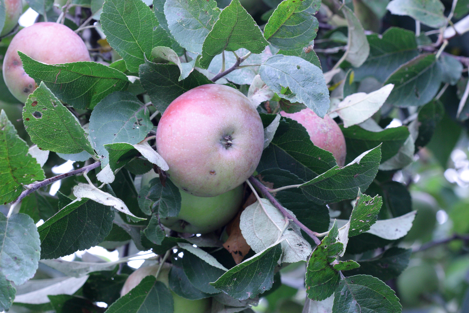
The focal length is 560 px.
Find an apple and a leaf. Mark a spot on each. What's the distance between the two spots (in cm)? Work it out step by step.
Apple: pixel (210, 140), depth ≈ 35.3 cm
Leaf: pixel (76, 80), depth ≈ 37.2 cm
Gap in the image plane ≈ 9.8 cm
Depth gap = 37.2 − 35.3 = 1.9 cm
Straight-line distance = √(gap in the image plane² + depth gap²) = √(9.8² + 1.9²) = 10.0 cm
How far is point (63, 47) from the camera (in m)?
0.42
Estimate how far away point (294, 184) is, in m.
0.41
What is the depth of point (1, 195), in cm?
34.0
